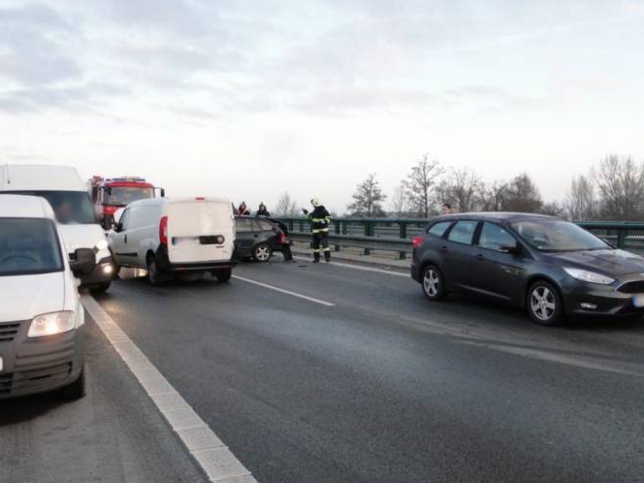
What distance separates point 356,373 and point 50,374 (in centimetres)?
275

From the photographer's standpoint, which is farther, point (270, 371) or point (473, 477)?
point (270, 371)

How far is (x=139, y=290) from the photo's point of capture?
42.3 feet

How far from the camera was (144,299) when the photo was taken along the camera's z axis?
454 inches

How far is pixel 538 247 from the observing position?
9216 mm

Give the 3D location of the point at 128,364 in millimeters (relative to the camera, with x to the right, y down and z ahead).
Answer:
(-1971, 1250, 6527)

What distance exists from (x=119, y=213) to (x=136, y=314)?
8.00m

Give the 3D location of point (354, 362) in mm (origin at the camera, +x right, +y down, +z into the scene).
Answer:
(329, 1236, 6670)

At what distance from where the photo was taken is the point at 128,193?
24407 mm

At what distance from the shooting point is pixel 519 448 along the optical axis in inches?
169

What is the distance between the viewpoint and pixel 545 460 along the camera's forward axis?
13.4ft

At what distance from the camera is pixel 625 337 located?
8.02 m

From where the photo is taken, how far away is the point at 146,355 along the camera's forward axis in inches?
272

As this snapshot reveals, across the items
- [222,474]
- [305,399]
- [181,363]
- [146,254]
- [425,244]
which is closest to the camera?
[222,474]

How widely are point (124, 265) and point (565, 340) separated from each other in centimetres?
1095

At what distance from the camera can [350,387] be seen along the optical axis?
5.72 metres

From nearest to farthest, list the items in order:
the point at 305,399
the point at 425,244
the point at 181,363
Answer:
the point at 305,399, the point at 181,363, the point at 425,244

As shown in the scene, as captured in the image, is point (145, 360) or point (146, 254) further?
point (146, 254)

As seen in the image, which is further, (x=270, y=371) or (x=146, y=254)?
(x=146, y=254)

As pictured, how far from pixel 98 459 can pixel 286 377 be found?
228 centimetres

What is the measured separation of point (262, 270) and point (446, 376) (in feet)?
36.8

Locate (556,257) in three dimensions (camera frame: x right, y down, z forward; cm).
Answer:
(314, 21, 885)

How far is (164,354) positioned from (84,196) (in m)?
6.86
